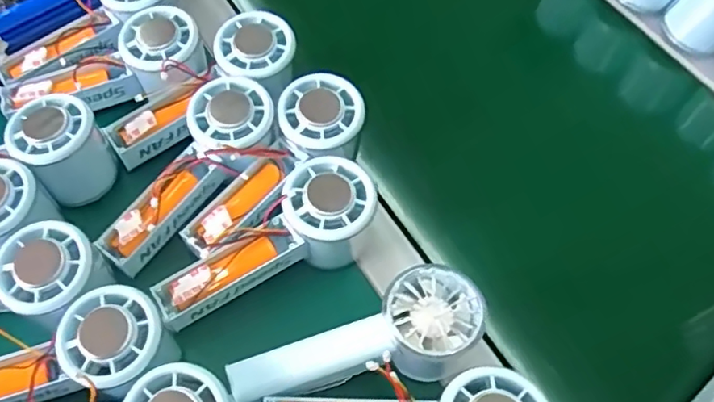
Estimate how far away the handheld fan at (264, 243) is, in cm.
37.8
